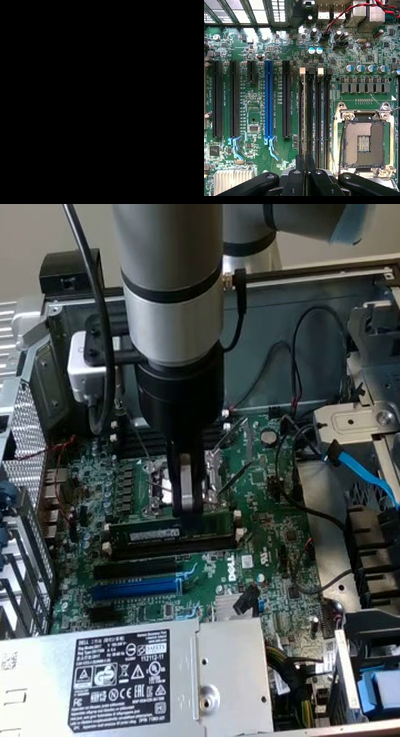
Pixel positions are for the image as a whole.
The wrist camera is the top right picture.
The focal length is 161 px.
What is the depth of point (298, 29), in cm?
19.7
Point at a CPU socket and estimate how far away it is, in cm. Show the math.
Position in the image: (363, 140)
Edges: (332, 136), (394, 141)
Span in the image = √((394 - 332)² + (141 - 136)²) = 62 px
Physical span ≈ 7.9 cm
Distance from the camera = focal length × physical span / span in the image = 161 × 7.9 / 62 = 20.5 cm
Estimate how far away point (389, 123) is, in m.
0.199
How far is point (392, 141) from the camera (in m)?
0.199
